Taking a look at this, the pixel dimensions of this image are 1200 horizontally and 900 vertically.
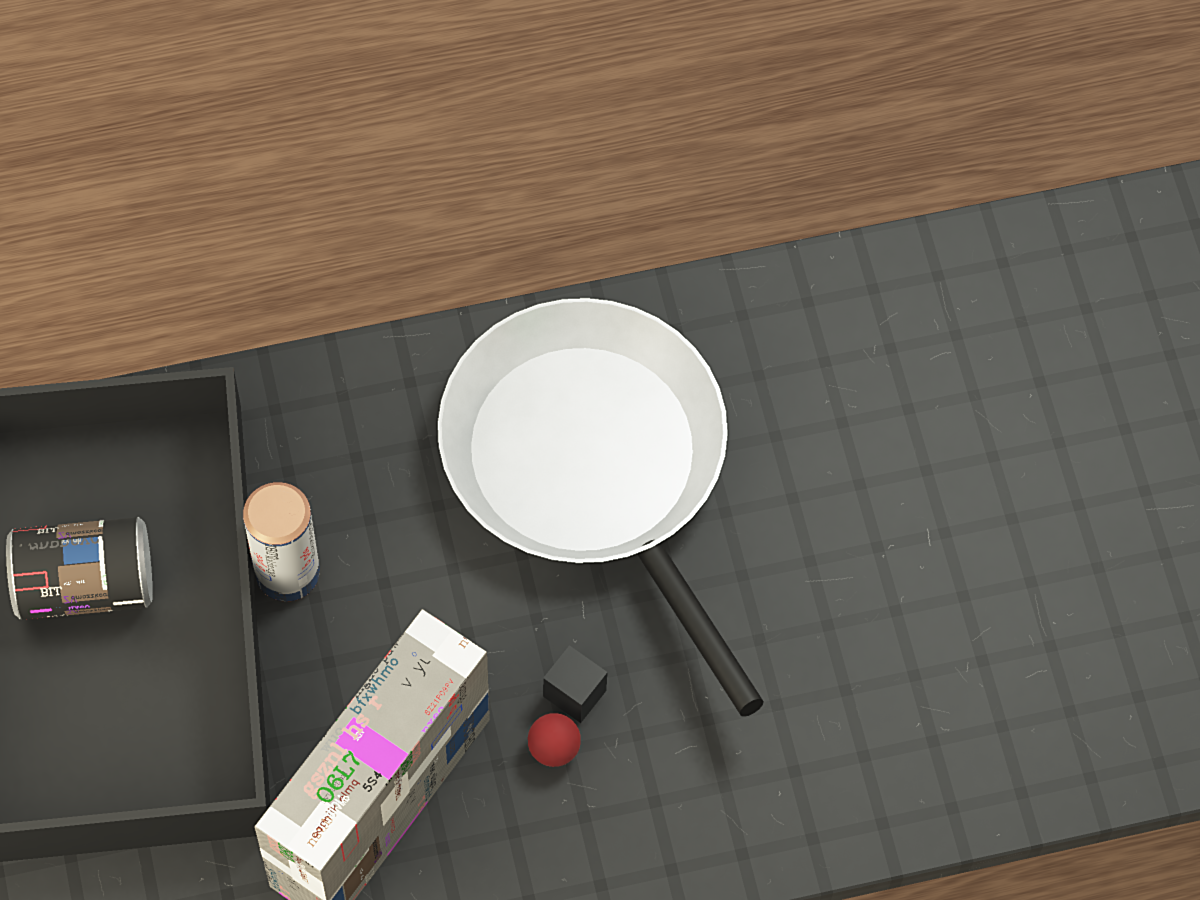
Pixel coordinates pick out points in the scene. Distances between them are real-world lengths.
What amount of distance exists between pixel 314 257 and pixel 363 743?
1.23 meters

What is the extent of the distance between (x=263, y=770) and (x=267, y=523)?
7.64 inches

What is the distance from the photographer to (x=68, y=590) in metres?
2.69

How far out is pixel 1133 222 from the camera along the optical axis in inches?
114.89

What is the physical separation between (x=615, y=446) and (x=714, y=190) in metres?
0.96

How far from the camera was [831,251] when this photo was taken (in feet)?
9.52

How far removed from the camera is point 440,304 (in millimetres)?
3670

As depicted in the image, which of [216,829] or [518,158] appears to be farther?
[518,158]

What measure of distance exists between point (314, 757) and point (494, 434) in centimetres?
39.6

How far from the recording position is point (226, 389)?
2756 millimetres

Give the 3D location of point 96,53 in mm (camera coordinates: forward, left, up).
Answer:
(3789, 569, 448)

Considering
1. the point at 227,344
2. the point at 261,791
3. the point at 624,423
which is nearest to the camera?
the point at 261,791

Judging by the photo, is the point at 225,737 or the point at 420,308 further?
the point at 420,308

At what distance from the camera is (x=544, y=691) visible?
2.72 meters

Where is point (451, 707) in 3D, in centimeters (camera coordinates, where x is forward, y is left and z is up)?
(257.7, 11.4, -19.8)

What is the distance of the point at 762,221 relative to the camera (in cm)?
371.9

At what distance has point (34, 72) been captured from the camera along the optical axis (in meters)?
3.78
